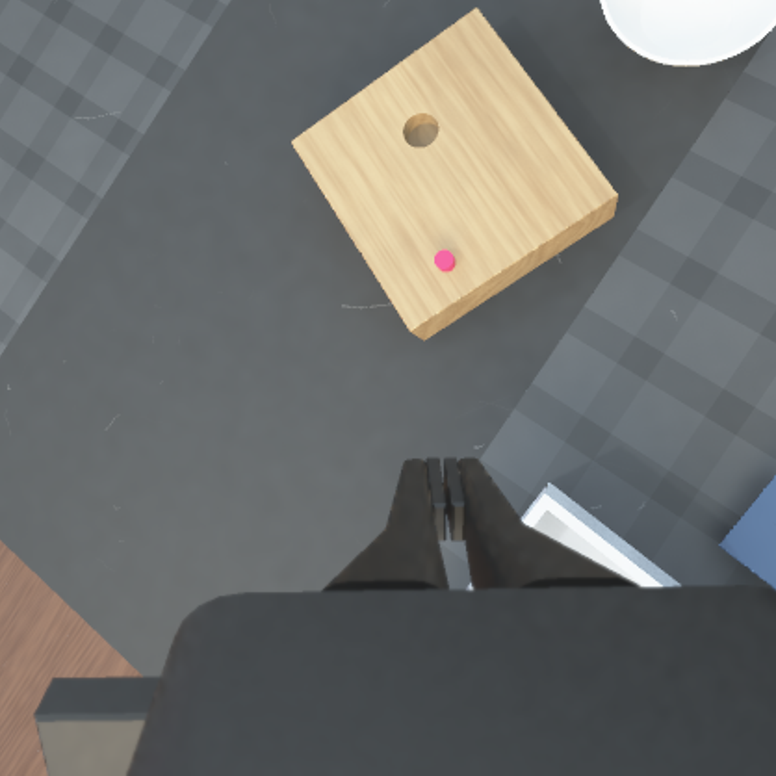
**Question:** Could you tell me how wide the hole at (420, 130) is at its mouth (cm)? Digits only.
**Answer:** 1.8

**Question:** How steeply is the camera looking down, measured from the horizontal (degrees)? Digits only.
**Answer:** 76

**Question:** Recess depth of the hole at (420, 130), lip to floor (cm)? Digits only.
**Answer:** 1.3

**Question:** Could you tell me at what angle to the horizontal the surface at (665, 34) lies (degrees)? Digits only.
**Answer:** 0

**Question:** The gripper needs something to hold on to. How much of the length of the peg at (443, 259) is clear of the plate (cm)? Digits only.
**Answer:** 0.8

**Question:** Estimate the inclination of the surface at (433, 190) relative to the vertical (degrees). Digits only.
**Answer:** 90

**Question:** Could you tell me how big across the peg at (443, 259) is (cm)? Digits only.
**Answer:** 0.9

